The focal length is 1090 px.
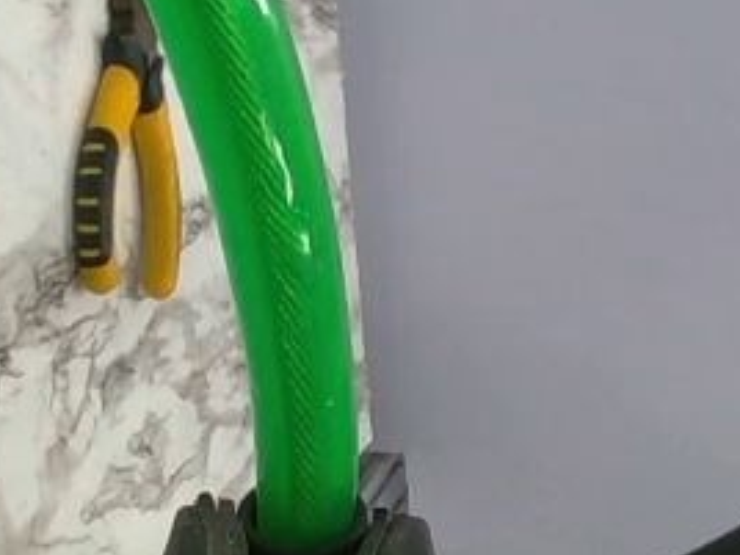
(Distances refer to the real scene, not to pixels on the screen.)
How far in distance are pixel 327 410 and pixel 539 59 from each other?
0.564 meters

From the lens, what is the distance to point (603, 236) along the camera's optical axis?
0.677 meters

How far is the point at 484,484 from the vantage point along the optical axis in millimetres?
750

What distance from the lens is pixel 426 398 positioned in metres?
0.744

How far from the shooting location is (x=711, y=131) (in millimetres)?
641

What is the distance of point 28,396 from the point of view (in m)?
0.374

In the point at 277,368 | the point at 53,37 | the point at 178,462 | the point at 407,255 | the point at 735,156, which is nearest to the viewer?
the point at 277,368

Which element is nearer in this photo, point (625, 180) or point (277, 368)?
point (277, 368)

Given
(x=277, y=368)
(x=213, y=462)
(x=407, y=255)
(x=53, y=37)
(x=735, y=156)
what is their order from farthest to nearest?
(x=407, y=255), (x=735, y=156), (x=213, y=462), (x=53, y=37), (x=277, y=368)

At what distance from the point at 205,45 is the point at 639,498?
0.664 metres

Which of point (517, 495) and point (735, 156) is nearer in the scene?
point (735, 156)

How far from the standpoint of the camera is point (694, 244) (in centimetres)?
66.0

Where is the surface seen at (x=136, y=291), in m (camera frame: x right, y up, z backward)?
(-0.095, -0.006, -0.445)

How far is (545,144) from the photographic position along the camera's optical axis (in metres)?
0.673

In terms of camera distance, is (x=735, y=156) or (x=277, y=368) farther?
(x=735, y=156)

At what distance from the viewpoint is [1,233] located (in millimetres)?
362

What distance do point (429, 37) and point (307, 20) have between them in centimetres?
8.8

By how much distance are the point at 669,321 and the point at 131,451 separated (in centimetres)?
37.4

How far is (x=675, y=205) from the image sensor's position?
658mm

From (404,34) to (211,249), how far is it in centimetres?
23.7

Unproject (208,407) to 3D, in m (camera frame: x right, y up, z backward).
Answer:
(-0.076, -0.061, -0.506)

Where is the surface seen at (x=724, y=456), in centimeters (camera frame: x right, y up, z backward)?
(22.9, -11.6, -68.9)
